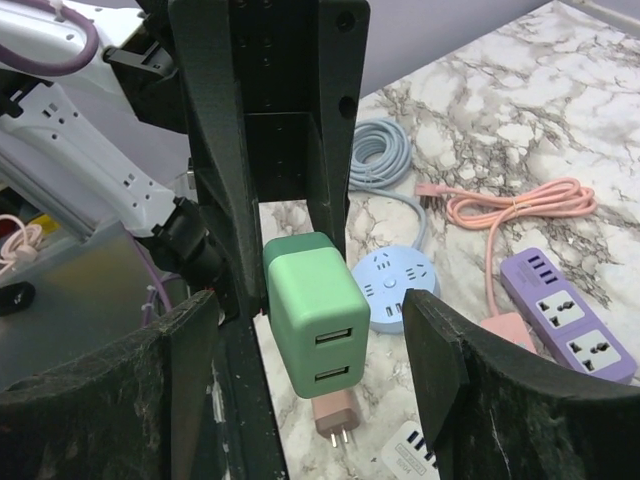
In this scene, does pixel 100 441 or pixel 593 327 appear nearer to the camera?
pixel 100 441

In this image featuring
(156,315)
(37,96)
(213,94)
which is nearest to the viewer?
(213,94)

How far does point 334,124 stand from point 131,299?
0.632m

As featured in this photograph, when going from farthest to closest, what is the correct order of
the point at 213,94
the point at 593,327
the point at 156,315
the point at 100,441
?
the point at 156,315
the point at 593,327
the point at 213,94
the point at 100,441

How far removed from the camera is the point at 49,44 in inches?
12.74

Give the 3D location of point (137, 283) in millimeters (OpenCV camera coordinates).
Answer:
(-302, 72, 725)

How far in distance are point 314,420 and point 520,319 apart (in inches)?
9.36

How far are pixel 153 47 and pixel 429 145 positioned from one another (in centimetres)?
46.7

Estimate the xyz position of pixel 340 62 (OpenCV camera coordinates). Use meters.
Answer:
(0.008, -0.071, 0.172)

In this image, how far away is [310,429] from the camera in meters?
0.475

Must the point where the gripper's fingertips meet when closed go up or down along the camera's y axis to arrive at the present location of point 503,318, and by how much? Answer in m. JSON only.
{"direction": "down", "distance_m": 0.062}

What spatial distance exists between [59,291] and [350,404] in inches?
24.14

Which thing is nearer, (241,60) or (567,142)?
(241,60)

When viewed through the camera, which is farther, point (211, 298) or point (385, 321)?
point (385, 321)

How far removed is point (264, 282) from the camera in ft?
0.536

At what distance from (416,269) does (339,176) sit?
1.181 ft

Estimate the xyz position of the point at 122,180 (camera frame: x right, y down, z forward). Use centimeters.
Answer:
(-23.0, -6.9, 51.2)

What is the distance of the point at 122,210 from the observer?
0.523 metres

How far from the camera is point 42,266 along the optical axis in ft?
2.827

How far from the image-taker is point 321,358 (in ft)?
0.455

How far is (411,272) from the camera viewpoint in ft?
1.682

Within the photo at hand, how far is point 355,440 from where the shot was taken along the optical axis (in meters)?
0.450

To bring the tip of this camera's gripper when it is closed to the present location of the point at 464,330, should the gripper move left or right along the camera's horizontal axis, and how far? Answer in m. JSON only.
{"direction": "right", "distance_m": 0.036}

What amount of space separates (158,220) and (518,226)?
44.8 centimetres

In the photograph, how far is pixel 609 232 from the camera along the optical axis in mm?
482

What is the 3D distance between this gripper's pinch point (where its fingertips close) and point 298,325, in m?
0.022

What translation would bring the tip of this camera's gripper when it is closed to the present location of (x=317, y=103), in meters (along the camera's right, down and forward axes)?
(0.002, -0.075, 0.027)
